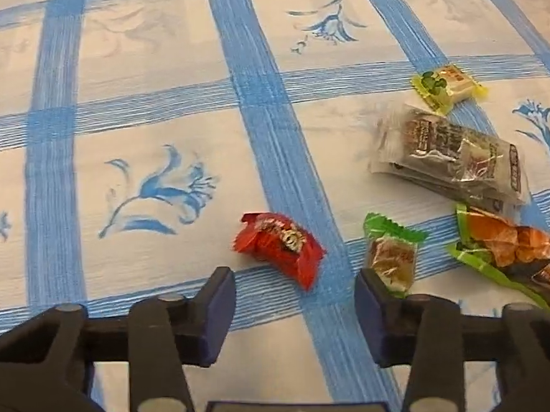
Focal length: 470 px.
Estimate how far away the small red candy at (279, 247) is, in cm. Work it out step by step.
Physical size ≈ 2.1 cm
Edge pixels: (270, 265), (294, 221)
Size in the image = √((294 − 270)² + (265 − 221)²) = 50 px
Depth = focal length × physical size / size in the image = 470 × 2.1 / 50 = 19.7 cm
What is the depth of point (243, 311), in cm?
18.4
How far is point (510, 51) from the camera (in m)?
0.318
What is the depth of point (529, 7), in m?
0.366
